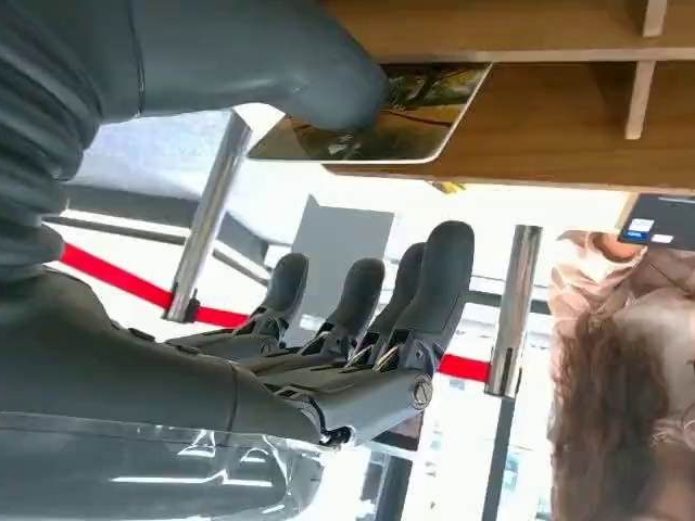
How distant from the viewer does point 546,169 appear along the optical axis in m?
0.128

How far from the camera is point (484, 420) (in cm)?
325.0

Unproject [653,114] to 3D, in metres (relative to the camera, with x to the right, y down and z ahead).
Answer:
(0.083, -0.040, 0.121)

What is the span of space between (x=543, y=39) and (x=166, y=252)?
3480 millimetres

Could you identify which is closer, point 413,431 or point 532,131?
point 532,131

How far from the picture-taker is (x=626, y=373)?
0.588m

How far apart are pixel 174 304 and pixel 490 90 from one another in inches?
50.83

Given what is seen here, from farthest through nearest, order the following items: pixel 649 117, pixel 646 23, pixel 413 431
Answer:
pixel 413 431, pixel 649 117, pixel 646 23

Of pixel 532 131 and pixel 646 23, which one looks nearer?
pixel 646 23

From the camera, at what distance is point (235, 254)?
3.669 meters

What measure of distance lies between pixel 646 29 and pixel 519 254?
1016 millimetres

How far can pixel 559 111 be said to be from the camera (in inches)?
5.23

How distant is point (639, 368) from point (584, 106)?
1.894 ft

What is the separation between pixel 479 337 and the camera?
3.532m

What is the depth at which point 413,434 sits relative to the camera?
87.3cm

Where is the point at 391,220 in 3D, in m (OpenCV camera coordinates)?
(0.101, -0.089, 1.052)

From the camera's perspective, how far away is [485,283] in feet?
11.013

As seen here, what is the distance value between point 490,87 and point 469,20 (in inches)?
1.20

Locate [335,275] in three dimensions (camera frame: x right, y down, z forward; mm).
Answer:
(-24, 32, 1010)

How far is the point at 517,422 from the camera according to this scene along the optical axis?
10.589 feet

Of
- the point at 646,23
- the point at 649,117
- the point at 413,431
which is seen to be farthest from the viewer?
the point at 413,431

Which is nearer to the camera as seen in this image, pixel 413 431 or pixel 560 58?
pixel 560 58
